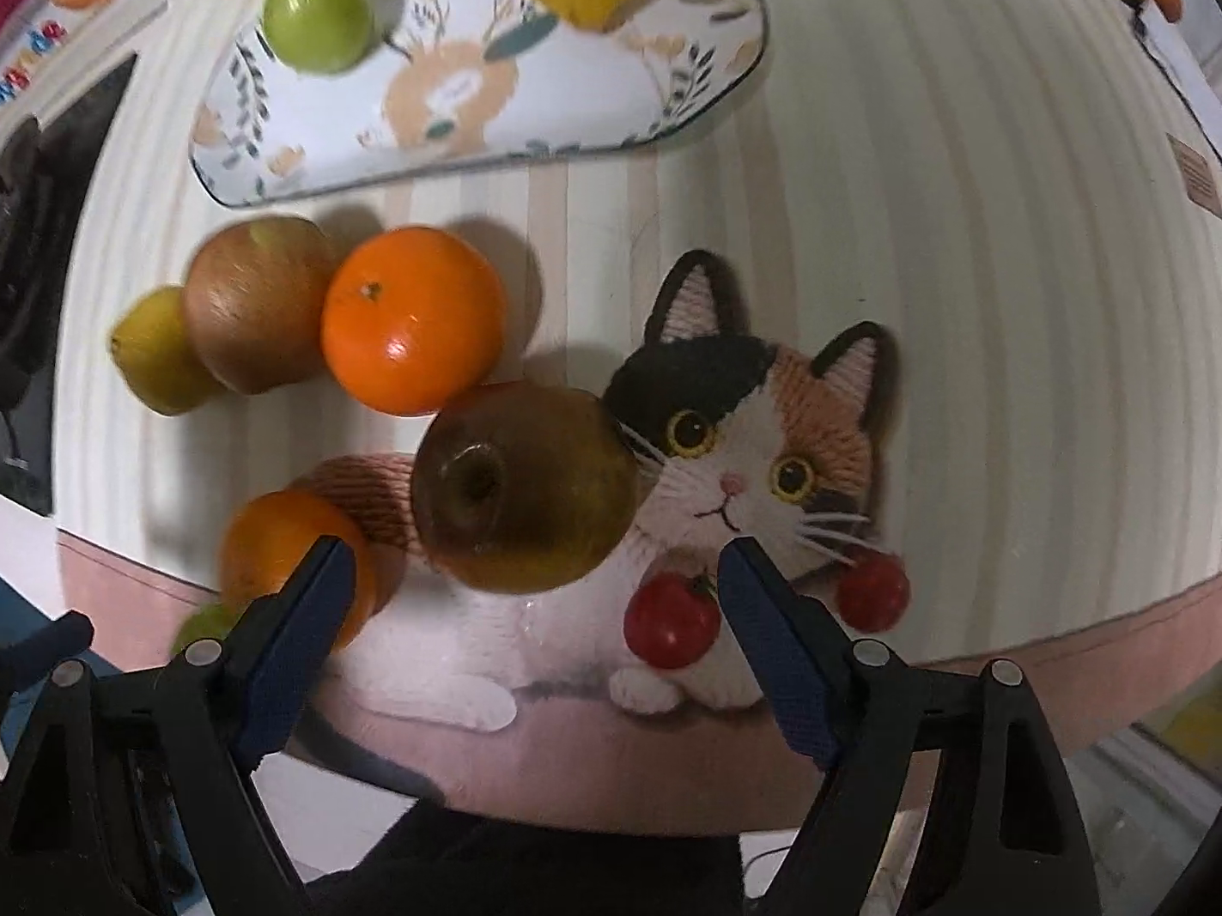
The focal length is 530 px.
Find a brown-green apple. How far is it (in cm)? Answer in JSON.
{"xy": [525, 491], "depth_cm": 12.6}
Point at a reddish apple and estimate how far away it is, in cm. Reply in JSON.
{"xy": [256, 304], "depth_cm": 15.5}
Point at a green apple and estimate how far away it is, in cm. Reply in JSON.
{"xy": [317, 16], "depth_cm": 17.3}
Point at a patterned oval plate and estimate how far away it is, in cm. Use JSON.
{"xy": [591, 100], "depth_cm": 18.2}
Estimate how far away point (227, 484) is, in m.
0.22
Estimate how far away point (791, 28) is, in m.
0.17
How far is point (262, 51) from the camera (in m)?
0.22
